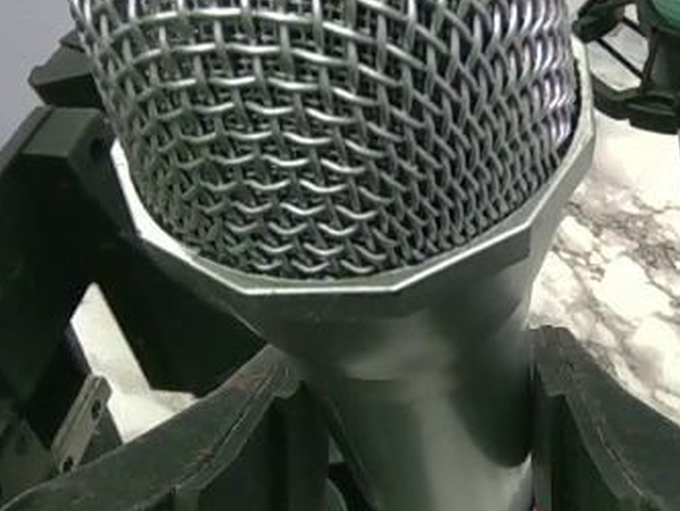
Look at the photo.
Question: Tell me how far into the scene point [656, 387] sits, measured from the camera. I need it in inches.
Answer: 19.8 inches

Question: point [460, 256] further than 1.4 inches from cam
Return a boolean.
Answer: true

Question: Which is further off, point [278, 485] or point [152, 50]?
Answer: point [278, 485]

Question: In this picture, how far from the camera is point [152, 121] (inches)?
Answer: 3.0 inches

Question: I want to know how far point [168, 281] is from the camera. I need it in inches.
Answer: 9.1 inches

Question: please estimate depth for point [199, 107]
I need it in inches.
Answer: 2.9 inches

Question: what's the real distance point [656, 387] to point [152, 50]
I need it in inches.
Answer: 19.5 inches

